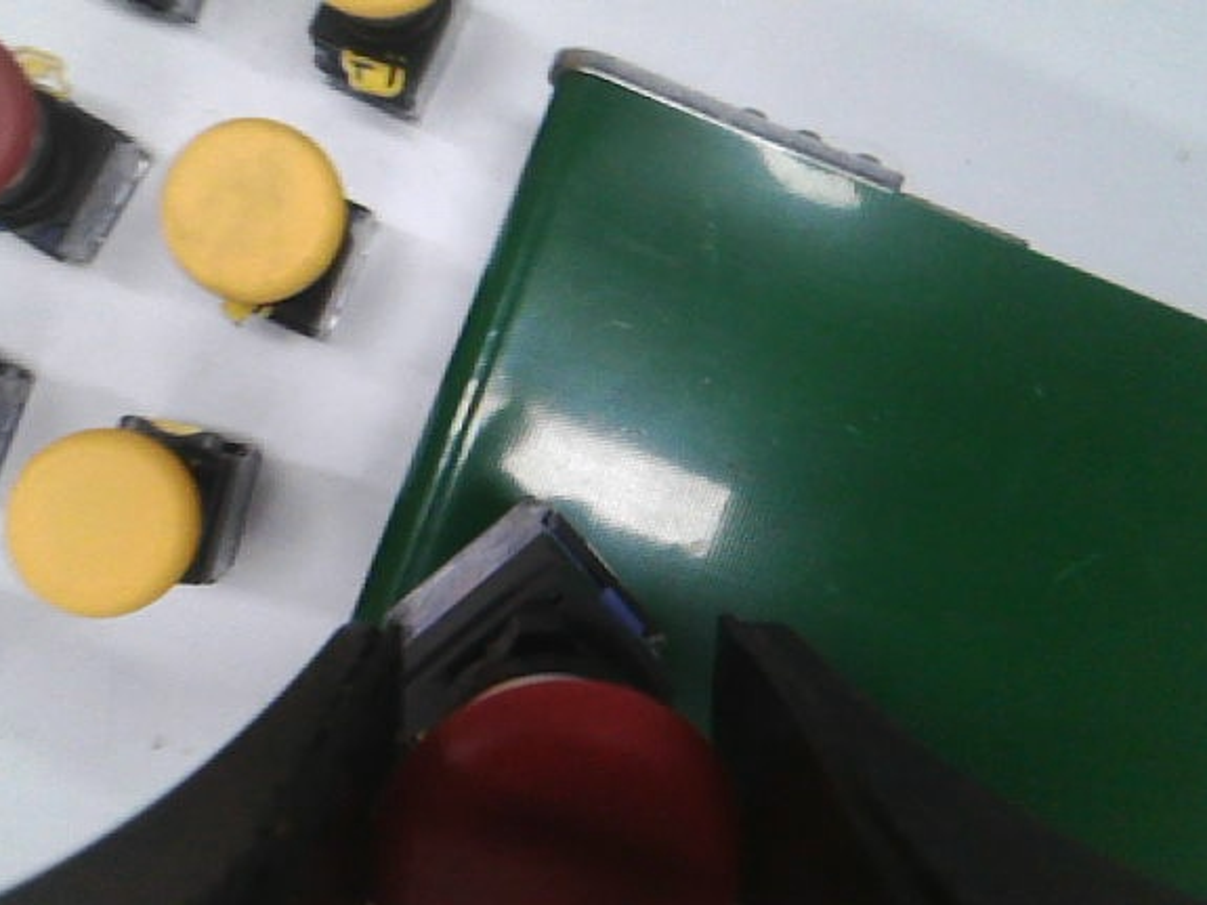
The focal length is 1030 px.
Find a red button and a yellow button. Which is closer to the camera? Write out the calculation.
Red button: at (557, 830), depth ≈ 10.0 cm
Yellow button: at (103, 504), depth ≈ 21.0 cm
Comparison: 10.0 < 21.0
Closer: red button
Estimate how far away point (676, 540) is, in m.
0.226
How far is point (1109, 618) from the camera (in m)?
0.235
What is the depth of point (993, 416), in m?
0.232
